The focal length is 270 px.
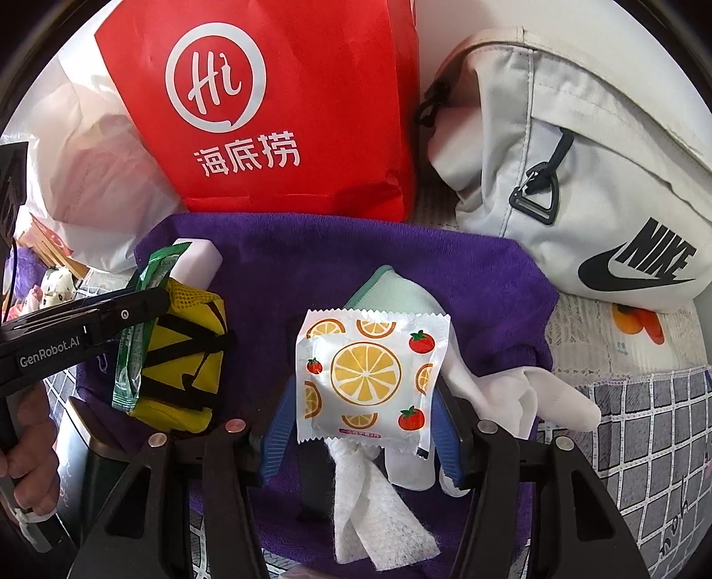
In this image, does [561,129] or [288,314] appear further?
[288,314]

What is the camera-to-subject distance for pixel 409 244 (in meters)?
0.18

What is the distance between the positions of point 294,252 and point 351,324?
4.65 inches

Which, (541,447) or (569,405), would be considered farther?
(569,405)

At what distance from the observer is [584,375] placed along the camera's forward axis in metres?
0.14

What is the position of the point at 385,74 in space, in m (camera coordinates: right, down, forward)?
(0.013, -0.121, 0.107)

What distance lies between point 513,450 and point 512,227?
0.15 m

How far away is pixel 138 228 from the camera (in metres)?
0.22

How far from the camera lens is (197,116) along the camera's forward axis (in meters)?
0.14

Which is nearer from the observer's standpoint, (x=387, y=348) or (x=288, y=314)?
(x=387, y=348)

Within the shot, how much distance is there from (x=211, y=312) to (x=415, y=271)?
0.479 feet

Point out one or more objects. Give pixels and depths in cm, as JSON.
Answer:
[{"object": "crumpled wipe", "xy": [378, 525], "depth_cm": 9.5}, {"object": "mint glove", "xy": [392, 293], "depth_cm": 17.6}, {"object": "white gloves", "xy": [511, 392], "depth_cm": 9.9}, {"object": "purple towel", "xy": [467, 275], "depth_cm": 17.1}, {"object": "orange-print packet", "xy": [372, 374], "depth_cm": 10.8}]

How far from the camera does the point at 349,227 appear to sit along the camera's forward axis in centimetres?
19.0

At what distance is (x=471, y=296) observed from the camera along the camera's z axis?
16.9 centimetres

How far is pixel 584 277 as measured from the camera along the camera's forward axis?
152 mm

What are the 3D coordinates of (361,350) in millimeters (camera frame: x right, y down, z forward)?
(0, 19, 111)

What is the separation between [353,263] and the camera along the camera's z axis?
19.9 centimetres

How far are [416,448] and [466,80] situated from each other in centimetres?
21.6
